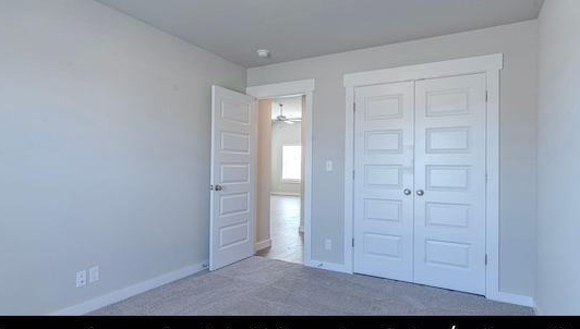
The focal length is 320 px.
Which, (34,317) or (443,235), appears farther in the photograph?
(443,235)

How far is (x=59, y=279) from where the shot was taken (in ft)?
7.67

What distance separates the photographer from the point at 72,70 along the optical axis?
7.85 ft

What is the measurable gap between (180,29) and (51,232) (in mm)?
2063

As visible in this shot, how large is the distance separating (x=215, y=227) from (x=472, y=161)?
270 centimetres

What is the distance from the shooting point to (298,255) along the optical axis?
431cm

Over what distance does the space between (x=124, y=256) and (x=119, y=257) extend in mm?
51

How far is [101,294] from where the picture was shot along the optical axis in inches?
103

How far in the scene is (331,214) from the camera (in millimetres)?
3696

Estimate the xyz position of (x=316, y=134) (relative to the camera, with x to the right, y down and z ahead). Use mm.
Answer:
(314, -354, 3783)

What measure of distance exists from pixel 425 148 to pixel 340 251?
4.74ft

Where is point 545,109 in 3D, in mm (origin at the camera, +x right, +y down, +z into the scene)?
(1914, -413, 2432)

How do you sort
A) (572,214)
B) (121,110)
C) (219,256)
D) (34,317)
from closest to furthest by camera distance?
1. (572,214)
2. (34,317)
3. (121,110)
4. (219,256)

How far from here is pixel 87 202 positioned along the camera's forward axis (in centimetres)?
250

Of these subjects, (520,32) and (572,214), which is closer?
(572,214)

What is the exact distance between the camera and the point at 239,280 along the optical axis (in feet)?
10.8

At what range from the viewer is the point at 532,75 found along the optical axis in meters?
2.79

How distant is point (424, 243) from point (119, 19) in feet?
11.5

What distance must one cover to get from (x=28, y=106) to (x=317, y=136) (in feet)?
8.73

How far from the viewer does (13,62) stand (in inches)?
81.8

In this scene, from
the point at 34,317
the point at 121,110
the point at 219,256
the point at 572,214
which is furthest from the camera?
the point at 219,256

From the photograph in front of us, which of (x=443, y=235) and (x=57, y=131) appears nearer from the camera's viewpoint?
(x=57, y=131)

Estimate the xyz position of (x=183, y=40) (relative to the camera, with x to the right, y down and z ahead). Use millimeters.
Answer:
(-1112, -1294, 3324)
